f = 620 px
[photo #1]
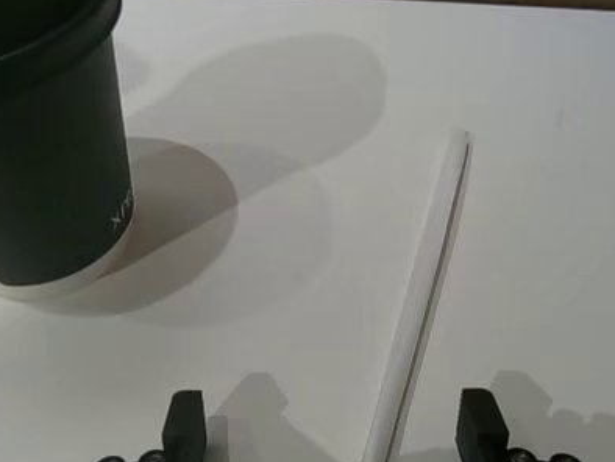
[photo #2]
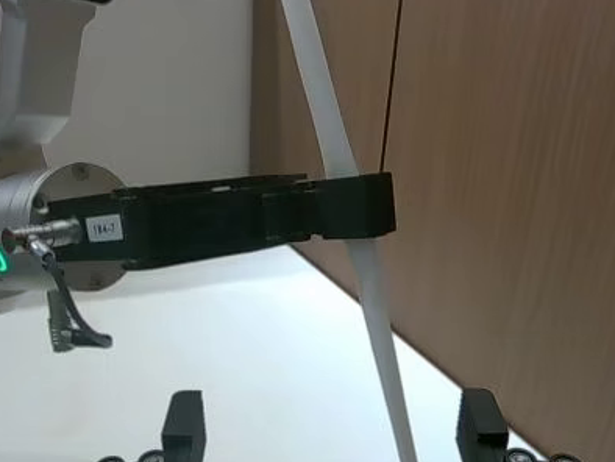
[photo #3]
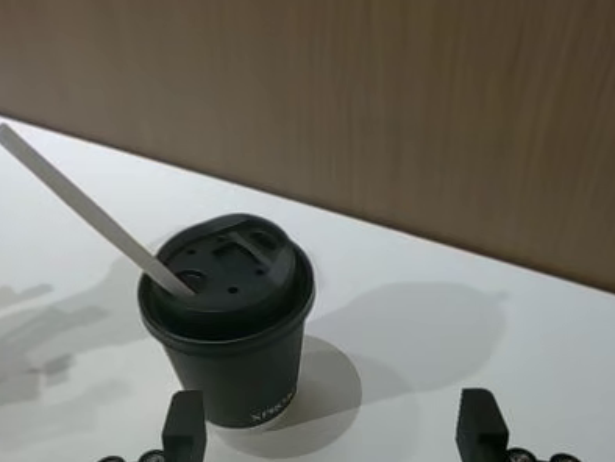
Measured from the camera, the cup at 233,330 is 279 mm away.
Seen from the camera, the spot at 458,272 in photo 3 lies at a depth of 449 mm.
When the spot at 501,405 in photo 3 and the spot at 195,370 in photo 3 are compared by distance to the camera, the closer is the spot at 195,370 in photo 3.
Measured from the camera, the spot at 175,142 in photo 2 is 931 mm away.
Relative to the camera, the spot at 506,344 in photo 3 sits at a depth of 394 mm.
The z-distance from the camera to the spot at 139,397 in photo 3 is 362 mm.
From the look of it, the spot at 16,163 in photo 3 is 576 mm from the camera.
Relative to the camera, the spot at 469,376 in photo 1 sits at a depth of 191 mm.
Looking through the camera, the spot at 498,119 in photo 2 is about 523 mm away.
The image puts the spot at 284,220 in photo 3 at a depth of 502 mm.
